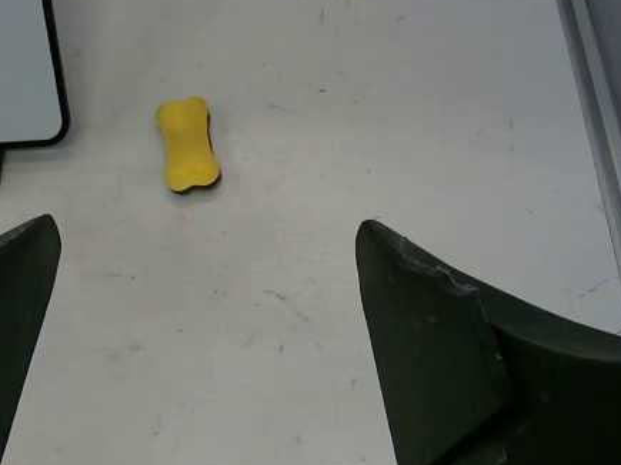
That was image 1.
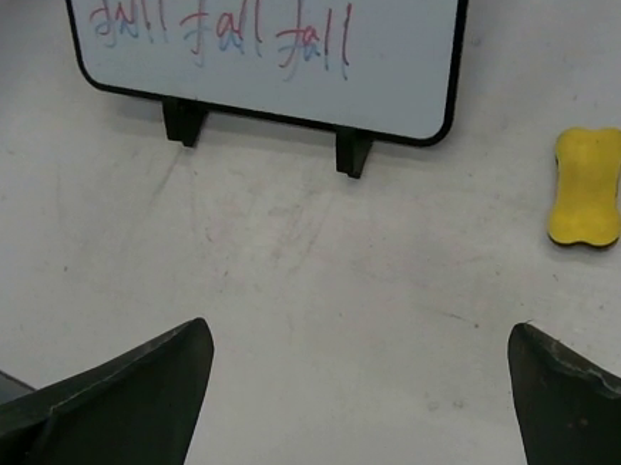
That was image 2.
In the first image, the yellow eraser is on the left.
